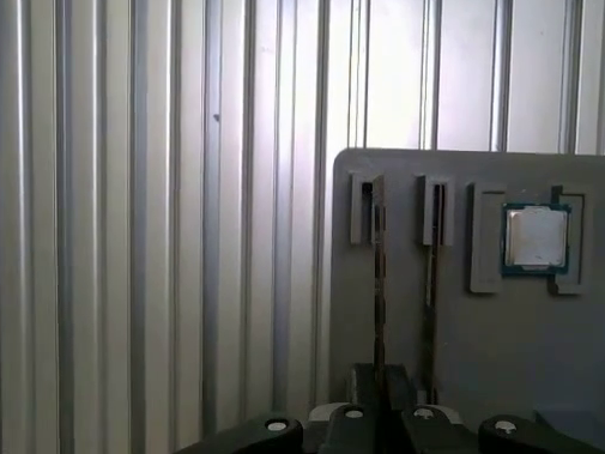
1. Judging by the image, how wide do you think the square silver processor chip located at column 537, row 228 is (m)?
0.032 metres
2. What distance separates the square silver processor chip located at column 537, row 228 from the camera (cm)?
24.4 centimetres
